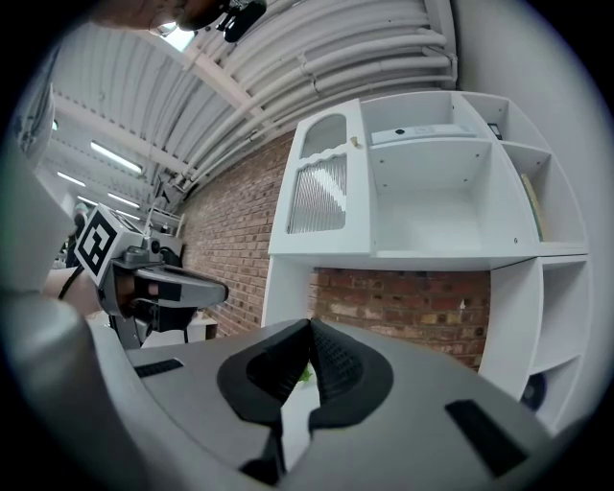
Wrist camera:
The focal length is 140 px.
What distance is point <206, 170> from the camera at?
Point <206, 170> is at a depth of 186.2 cm.
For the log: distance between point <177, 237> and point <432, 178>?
Straight-line distance, point <177, 237> to point <432, 178>: 366.0 cm.
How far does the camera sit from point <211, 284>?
Point <211, 284> lies at roughly 14.4 cm from the camera.
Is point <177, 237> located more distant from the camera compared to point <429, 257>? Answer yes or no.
Yes
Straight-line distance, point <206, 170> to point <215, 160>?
The distance separating point <206, 170> and point <215, 160> is roughly 33.2 cm.
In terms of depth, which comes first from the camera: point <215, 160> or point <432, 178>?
Between point <215, 160> and point <432, 178>, the one closer to the camera is point <432, 178>.
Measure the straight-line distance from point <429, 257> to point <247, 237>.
distance from point <429, 257> to point <247, 237> is roughly 113.4 cm
